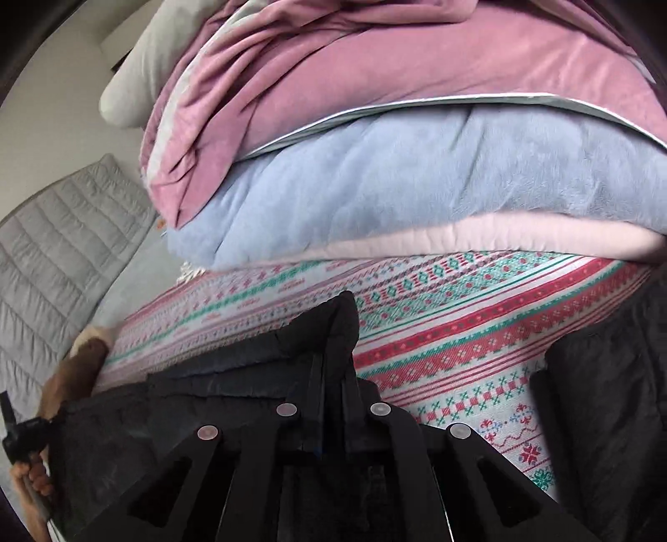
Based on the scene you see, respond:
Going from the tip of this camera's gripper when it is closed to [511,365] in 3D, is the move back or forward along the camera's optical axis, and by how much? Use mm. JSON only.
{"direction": "forward", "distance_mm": 32}

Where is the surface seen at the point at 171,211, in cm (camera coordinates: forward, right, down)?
(30.4, -23.2, -11.2)

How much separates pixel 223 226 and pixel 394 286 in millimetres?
239

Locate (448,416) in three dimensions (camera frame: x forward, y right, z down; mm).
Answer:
(160, 84, 93)

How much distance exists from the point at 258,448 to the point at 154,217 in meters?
1.685

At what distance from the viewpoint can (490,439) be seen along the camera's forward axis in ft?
0.438

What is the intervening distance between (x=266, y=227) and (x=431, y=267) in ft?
0.656

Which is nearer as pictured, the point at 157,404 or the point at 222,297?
the point at 157,404

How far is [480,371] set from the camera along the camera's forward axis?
0.562 feet

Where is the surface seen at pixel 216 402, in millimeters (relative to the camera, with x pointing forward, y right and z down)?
(198, -104, 101)

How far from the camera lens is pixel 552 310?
0.553 ft

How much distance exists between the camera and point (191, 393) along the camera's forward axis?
221mm

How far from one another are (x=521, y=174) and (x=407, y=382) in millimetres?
198

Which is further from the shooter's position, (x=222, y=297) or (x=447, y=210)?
(x=222, y=297)

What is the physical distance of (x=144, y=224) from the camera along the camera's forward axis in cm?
115.2

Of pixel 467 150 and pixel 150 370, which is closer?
pixel 467 150

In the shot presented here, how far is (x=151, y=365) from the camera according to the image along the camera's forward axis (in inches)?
13.57

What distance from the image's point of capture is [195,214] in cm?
31.3

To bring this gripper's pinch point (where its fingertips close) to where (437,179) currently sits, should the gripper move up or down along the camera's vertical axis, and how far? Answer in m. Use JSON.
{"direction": "up", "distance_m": 0.134}

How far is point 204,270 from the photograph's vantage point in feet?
1.617

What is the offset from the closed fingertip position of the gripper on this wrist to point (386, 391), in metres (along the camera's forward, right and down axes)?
(0.065, 0.041, 0.046)

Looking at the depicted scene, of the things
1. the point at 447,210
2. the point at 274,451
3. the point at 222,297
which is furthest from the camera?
the point at 222,297

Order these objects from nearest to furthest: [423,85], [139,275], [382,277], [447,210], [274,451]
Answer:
[274,451]
[423,85]
[447,210]
[382,277]
[139,275]

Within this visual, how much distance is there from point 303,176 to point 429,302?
0.187m

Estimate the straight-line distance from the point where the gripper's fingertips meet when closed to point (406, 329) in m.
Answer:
0.117

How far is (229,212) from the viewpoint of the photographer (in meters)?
0.315
